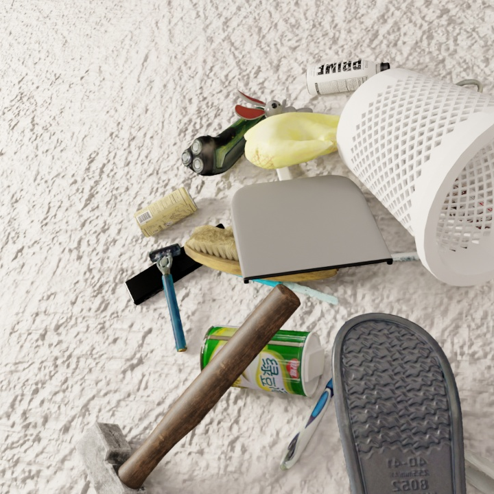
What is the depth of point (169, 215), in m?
0.835
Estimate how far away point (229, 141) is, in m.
0.850
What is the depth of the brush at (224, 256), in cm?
75.6
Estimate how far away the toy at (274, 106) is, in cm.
87.9
